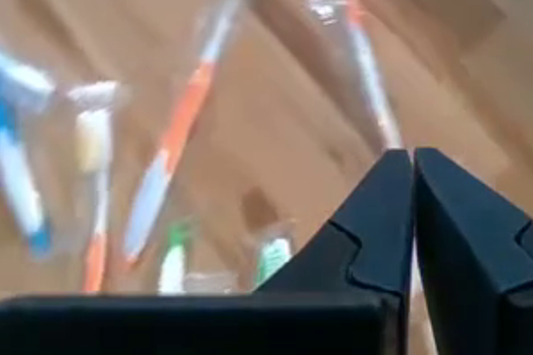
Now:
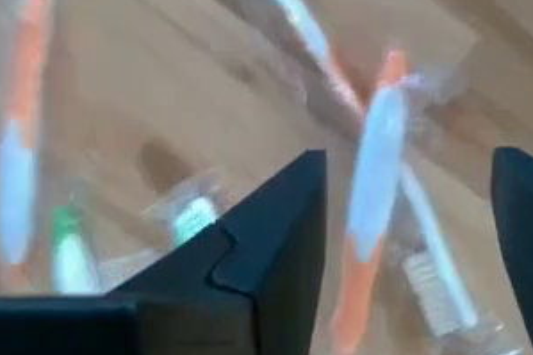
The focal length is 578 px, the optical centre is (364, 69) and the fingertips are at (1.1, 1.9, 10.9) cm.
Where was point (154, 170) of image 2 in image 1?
[250, 213]
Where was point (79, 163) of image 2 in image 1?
[199, 194]
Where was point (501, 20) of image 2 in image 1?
[527, 151]
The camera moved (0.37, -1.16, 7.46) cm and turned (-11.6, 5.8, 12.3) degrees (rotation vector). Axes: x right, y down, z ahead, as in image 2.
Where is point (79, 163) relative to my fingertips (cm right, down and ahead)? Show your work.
Match in image 1: (199, 194)
Lens distortion: small
With the camera's turn undone = (199, 194) rotated by (11.6, -5.8, -12.3) degrees = (158, 116)
Disparity in x = 158 - 79 = 79 px
Pixels from centre = 158 - 364 = -206 px
Depth = (focal length · move right - pixels from centre · move ahead) / disparity = (578 · 0.37 - (-206) · 7.46) / 79 = (213.86 - (-1536.76)) / 79 = 1750.62 / 79 = 22.2 cm
Right of the camera ≈ -11.1 cm
Down from the camera ≈ 3.6 cm
From the fingertips = (right, down, depth) - fingertips = (-11.1, 3.6, 22.2) - (1.1, 1.9, 10.9) = (-12.2, 1.7, 11.3) cm
Between the fingers? no
